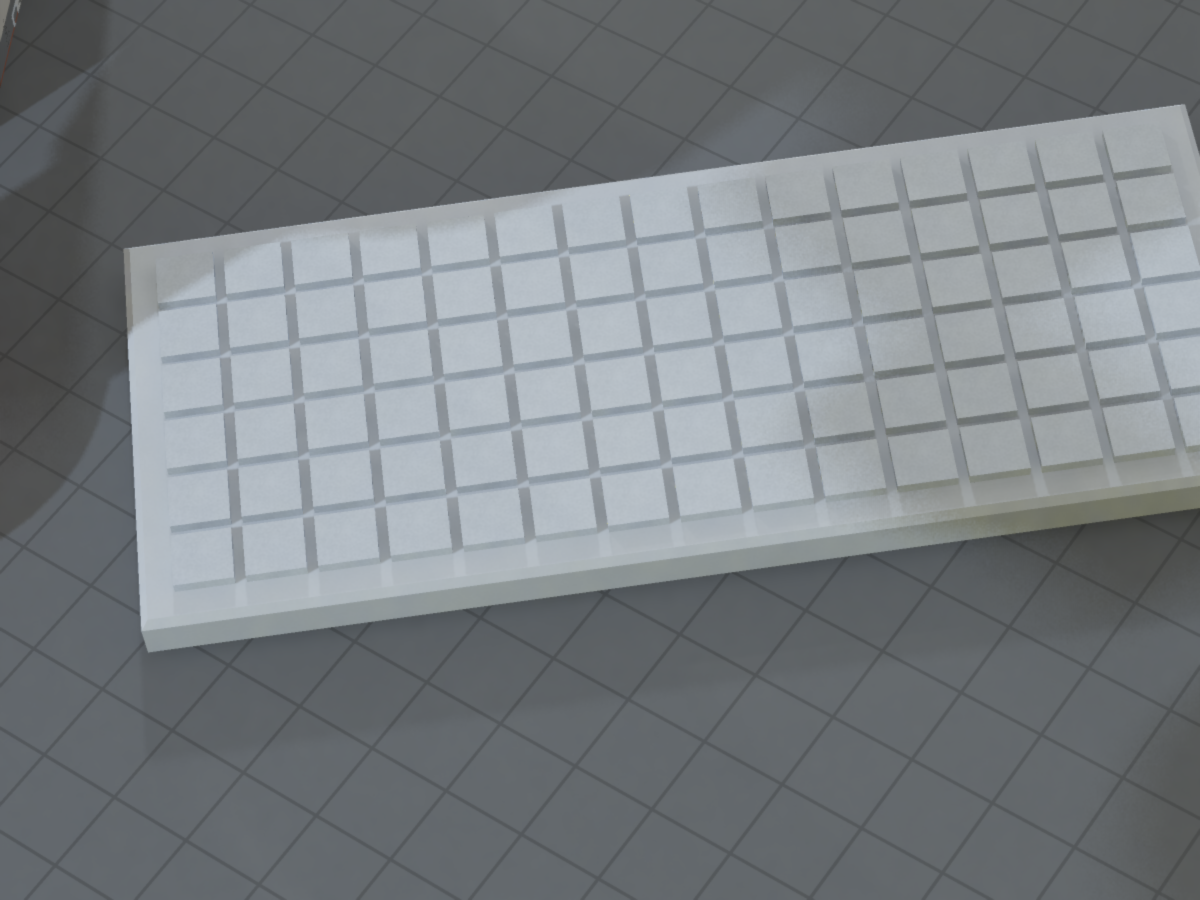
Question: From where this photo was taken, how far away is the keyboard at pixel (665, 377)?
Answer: 37.9 in.

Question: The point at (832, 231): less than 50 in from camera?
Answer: Yes.

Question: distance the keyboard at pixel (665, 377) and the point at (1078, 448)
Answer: 4.4 in.

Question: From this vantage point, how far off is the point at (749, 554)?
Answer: 36.8 in.

